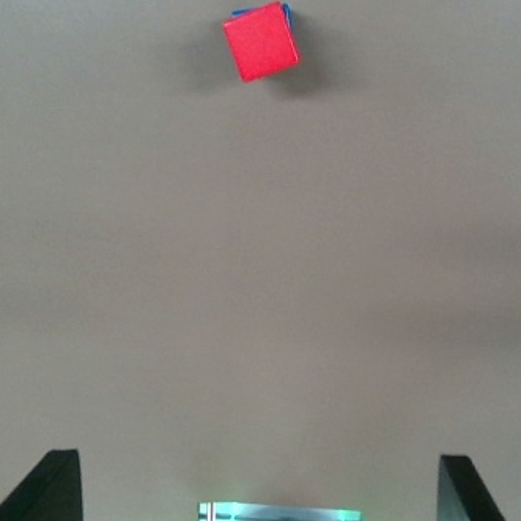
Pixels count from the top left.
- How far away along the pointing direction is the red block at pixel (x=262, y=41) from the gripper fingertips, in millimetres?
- Estimated 346 millimetres.
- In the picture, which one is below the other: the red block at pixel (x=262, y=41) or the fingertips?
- In the picture, the fingertips are below the red block at pixel (x=262, y=41).
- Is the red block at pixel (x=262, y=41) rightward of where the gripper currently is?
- nope
